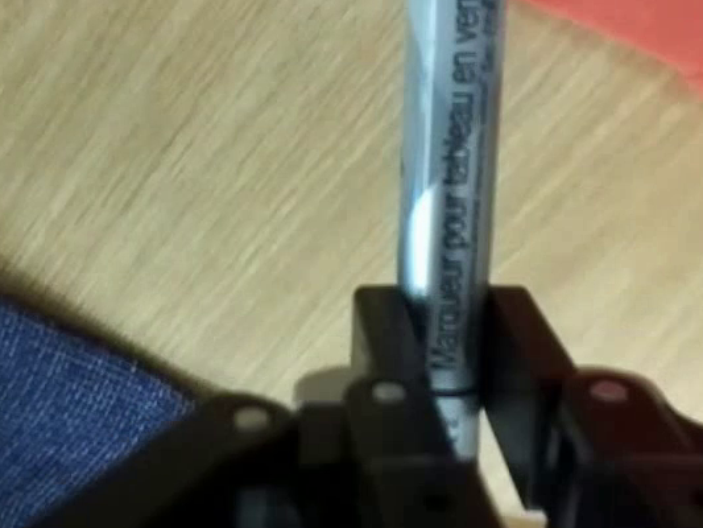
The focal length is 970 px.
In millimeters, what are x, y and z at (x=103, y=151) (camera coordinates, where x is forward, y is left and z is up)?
(293, 77, 35)

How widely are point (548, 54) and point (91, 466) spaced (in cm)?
20.7

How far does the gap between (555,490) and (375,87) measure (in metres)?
0.171

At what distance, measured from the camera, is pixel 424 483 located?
0.334ft

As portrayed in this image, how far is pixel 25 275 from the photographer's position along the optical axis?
1.022ft

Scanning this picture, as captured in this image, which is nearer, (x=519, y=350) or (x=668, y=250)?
(x=519, y=350)

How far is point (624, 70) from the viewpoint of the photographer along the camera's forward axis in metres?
0.289

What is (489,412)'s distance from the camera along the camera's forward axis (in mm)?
173

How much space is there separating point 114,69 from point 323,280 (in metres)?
0.095

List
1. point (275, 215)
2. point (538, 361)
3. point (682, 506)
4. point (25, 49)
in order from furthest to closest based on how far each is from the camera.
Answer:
point (275, 215), point (25, 49), point (538, 361), point (682, 506)

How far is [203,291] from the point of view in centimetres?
31.7

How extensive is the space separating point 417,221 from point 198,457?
65 millimetres

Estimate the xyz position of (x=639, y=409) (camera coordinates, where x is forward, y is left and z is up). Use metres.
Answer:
(0.128, -0.036, -0.019)

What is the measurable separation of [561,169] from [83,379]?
169 millimetres

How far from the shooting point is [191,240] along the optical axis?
0.308 meters

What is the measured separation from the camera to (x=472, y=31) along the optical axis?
15.0cm

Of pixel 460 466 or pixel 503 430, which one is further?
pixel 503 430

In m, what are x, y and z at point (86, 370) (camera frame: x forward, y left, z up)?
(0.318, 0.089, -0.036)

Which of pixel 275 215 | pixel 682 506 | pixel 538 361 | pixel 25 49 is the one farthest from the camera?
pixel 275 215

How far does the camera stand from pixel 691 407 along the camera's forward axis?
34.4cm

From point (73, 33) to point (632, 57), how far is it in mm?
162

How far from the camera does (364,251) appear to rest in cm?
31.2

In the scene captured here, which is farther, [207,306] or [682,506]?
[207,306]
